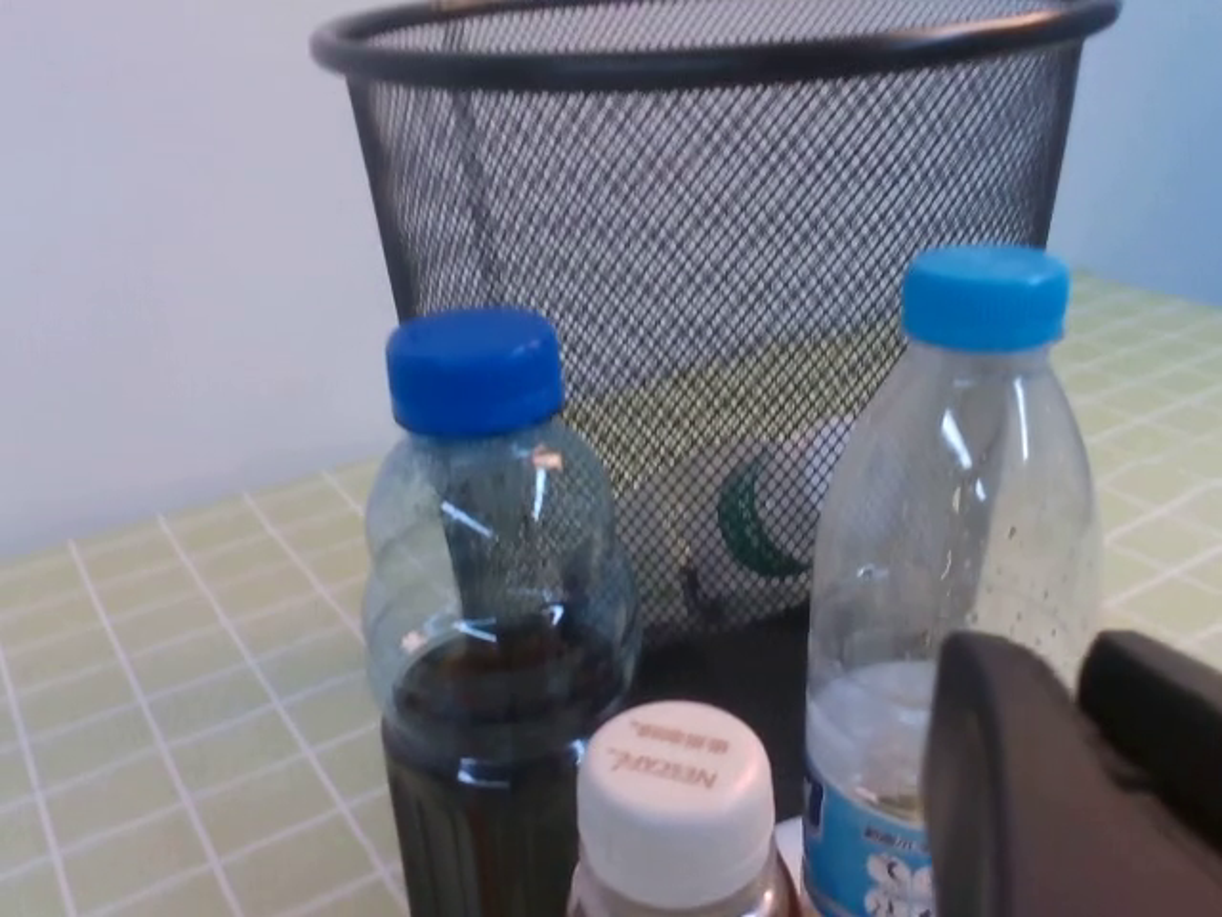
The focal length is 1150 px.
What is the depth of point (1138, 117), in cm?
94.2
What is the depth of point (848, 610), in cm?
25.8
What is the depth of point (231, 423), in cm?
68.2
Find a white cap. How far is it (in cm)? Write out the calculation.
Pixel: (673, 805)
Opposite edges: (579, 805), (772, 805)
Size in the image = 772 − 579 = 193 px
Physical size ≈ 3.1 cm
Depth = focal length × physical size ÷ size in the image = 1150 × 3.1 ÷ 193 = 18.5 cm
